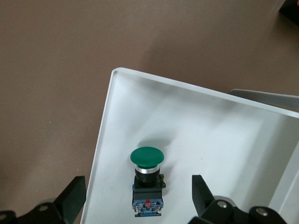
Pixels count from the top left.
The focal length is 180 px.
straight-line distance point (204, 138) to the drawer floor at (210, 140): 0.9 centimeters.
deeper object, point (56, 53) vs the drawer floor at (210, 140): Point (56, 53).
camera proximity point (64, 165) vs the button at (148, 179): The button at (148, 179).
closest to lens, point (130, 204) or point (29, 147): Point (130, 204).
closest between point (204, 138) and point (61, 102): Point (204, 138).
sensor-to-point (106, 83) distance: 28.5 centimeters.
